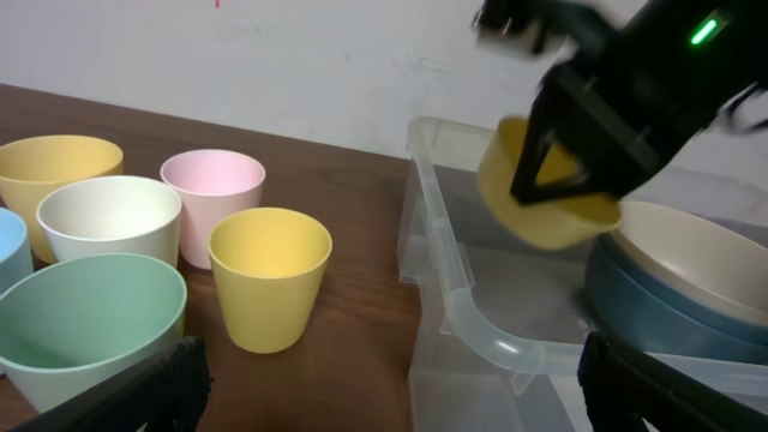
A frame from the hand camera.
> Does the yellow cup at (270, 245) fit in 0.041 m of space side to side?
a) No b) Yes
a
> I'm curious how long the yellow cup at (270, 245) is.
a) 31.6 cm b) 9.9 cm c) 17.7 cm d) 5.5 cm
b
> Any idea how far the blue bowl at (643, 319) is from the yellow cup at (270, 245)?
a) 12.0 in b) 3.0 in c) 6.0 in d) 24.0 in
a
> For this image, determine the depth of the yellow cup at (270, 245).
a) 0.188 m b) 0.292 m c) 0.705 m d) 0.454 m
b
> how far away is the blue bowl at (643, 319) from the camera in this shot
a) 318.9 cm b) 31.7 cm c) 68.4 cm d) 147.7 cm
b
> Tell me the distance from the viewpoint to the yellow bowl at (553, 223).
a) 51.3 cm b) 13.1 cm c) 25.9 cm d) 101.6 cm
c
